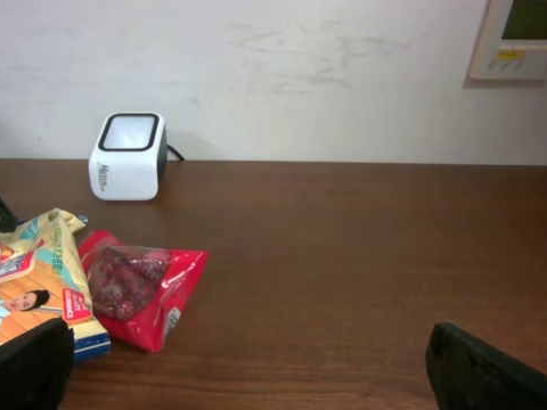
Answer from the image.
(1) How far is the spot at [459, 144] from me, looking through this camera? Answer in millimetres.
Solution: 627mm.
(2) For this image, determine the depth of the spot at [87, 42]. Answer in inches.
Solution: 20.4in.
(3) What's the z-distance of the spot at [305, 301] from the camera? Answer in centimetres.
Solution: 34.4cm.
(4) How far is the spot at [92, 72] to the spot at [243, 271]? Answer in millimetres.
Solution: 399mm.
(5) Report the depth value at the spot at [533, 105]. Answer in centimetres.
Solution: 59.8cm.
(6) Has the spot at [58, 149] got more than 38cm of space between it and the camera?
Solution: Yes.
